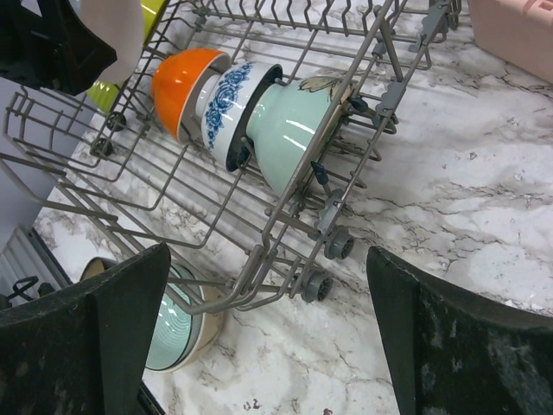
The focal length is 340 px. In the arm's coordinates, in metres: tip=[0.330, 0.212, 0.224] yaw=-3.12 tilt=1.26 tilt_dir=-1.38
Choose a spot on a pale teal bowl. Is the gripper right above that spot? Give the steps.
Pale teal bowl: at (289, 112)
Spot straight below the gripper: (377, 295)
Offset right in the image: about -0.021 m
Offset up in the image: about 0.124 m
Image right, in the arm's axes = (cos(yaw), sin(yaw)) = (cos(-3.12), sin(-3.12)) = (-1.000, -0.022)
Image up, in the arm's axes = (-sin(yaw), cos(yaw)) = (0.022, -1.000)
Move = offset right * image right + offset up * image up = -0.021 * (-1.000, -0.022) + 0.124 * (0.022, -1.000) = (0.024, -0.124) m
Goal = tip + move = (0.330, 0.212) + (0.024, -0.124) = (0.354, 0.088) m
Length of the move = sqrt(0.024^2 + (-0.124)^2) = 0.126 m
Lined up (within 0.02 m)? 0.126 >= 0.02, so no
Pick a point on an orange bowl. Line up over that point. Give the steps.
Orange bowl: at (177, 78)
Spot straight below the gripper: (377, 295)
Offset right in the image: about -0.150 m
Offset up in the image: about 0.215 m
Image right, in the arm's axes = (cos(yaw), sin(yaw)) = (cos(-3.12), sin(-3.12)) = (-1.000, -0.022)
Image up, in the arm's axes = (-sin(yaw), cos(yaw)) = (0.022, -1.000)
Move = offset right * image right + offset up * image up = -0.150 * (-1.000, -0.022) + 0.215 * (0.022, -1.000) = (0.155, -0.212) m
Goal = tip + move = (0.330, 0.212) + (0.155, -0.212) = (0.485, 0.000) m
Length of the move = sqrt(0.155^2 + (-0.212)^2) = 0.263 m
Lined up before the move (within 0.02 m)? 0.263 >= 0.02, so no
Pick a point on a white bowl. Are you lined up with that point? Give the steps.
White bowl: at (238, 88)
Spot straight below the gripper: (377, 295)
Offset right in the image: about -0.070 m
Offset up in the image: about 0.169 m
Image right, in the arm's axes = (cos(yaw), sin(yaw)) = (cos(-3.12), sin(-3.12)) = (-1.000, -0.022)
Image up, in the arm's axes = (-sin(yaw), cos(yaw)) = (0.022, -1.000)
Move = offset right * image right + offset up * image up = -0.070 * (-1.000, -0.022) + 0.169 * (0.022, -1.000) = (0.074, -0.167) m
Goal = tip + move = (0.330, 0.212) + (0.074, -0.167) = (0.404, 0.045) m
Length of the move = sqrt(0.074^2 + (-0.167)^2) = 0.183 m
Lined up (within 0.02 m)? 0.183 >= 0.02, so no
